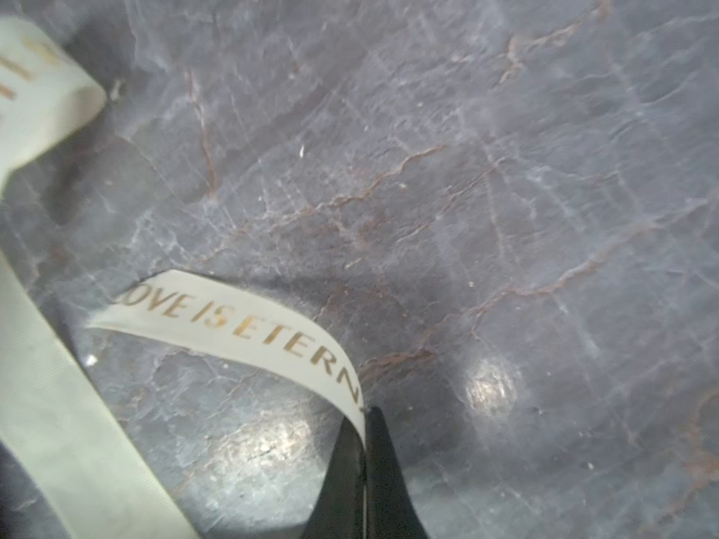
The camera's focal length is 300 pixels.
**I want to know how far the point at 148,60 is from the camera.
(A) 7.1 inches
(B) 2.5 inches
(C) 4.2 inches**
C

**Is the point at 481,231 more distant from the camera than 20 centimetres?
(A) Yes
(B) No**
B

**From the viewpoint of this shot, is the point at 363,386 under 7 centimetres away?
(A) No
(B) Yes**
A

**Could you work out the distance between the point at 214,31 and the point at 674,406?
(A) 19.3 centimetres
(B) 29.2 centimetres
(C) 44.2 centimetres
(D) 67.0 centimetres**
A

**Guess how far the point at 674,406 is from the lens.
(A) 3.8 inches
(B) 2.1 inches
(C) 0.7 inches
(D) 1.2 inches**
A

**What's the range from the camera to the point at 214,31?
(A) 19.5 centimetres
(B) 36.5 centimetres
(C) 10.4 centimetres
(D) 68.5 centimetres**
C

